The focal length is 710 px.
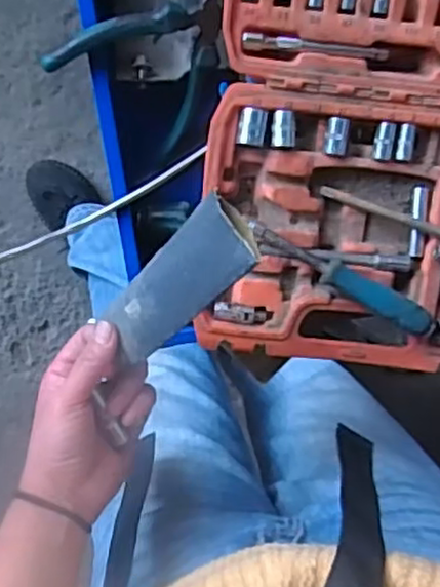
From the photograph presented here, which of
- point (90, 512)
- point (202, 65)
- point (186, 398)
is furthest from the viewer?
point (186, 398)

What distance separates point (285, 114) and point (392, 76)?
0.076m

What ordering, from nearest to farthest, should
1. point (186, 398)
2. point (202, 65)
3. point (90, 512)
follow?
point (90, 512), point (202, 65), point (186, 398)

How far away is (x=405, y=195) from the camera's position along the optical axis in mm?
527

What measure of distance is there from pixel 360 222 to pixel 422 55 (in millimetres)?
120

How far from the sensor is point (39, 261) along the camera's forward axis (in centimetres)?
122.7

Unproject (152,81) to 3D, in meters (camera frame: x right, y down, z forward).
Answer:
(-0.052, -0.161, 0.536)

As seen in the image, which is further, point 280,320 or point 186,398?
point 186,398

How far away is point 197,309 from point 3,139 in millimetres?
872

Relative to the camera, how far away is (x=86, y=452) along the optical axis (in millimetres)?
459

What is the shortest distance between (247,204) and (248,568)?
0.249 m

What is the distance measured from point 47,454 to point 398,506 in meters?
0.260

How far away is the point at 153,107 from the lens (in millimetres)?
542

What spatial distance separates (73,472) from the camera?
45.1cm

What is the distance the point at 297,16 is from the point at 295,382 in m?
0.493

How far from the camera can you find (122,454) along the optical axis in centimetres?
48.5

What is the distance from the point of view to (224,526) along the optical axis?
20.84 inches

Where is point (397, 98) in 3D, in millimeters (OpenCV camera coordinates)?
(120, -133, 488)

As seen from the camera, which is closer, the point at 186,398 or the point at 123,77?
the point at 123,77

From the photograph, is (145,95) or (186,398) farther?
(186,398)

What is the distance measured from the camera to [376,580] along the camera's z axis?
39.6 centimetres

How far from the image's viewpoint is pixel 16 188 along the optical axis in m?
1.203

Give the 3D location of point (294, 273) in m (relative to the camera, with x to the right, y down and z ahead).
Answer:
(0.055, -0.015, 0.526)
